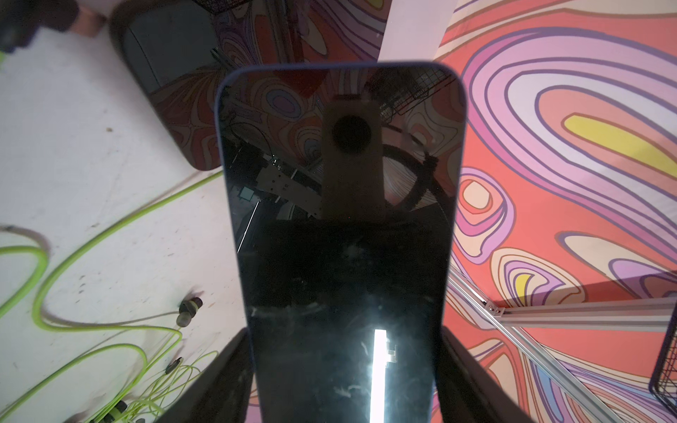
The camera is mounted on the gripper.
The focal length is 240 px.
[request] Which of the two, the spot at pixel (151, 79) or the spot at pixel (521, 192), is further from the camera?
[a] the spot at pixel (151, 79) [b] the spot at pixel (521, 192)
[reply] [b] the spot at pixel (521, 192)
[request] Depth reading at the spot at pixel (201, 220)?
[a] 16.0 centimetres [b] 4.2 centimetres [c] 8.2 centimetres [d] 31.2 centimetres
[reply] [a] 16.0 centimetres
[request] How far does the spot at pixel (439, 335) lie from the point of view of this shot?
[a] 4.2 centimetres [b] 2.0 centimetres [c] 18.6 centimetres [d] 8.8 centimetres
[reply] [d] 8.8 centimetres
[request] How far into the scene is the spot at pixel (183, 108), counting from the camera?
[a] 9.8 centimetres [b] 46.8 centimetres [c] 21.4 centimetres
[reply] [a] 9.8 centimetres
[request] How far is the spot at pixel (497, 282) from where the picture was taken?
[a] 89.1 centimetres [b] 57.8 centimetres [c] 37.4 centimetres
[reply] [b] 57.8 centimetres
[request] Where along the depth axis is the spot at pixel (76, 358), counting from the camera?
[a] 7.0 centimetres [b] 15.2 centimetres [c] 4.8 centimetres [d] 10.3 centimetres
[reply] [b] 15.2 centimetres
